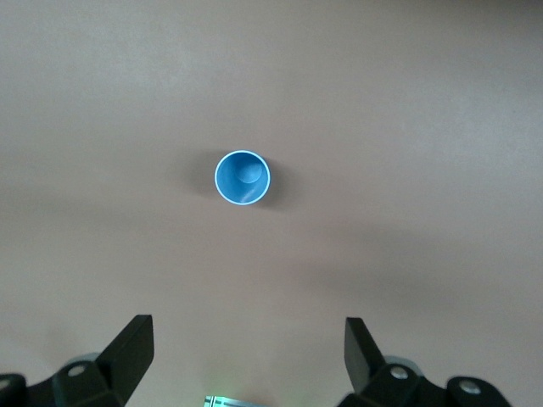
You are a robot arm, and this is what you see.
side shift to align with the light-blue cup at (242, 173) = Left 4.0 cm.
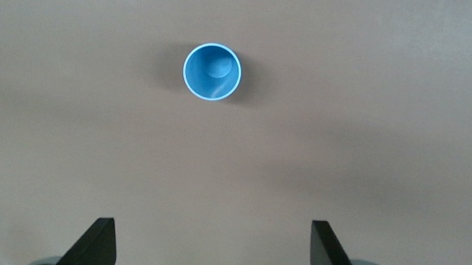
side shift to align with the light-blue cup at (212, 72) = Left 2.9 cm.
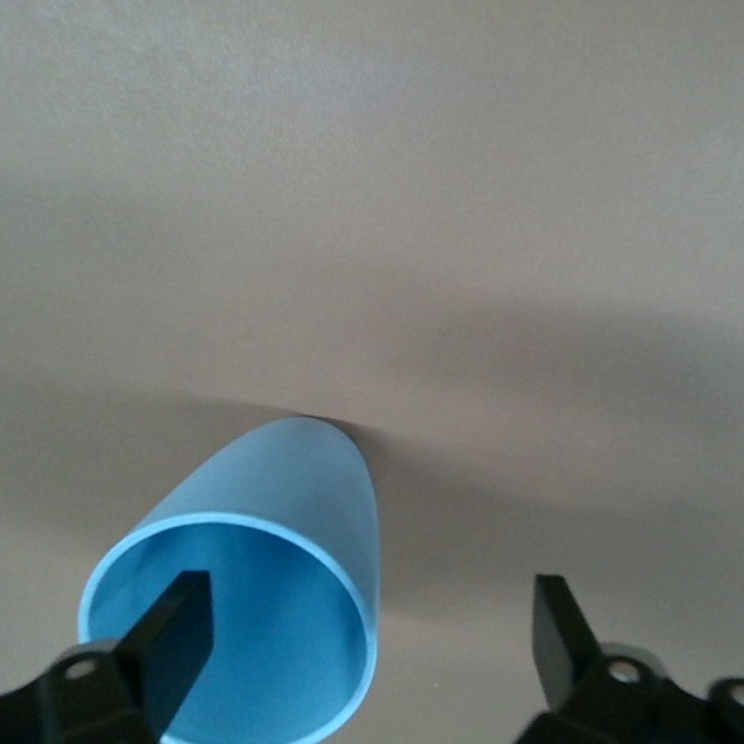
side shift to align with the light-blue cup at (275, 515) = Left 2.6 cm.
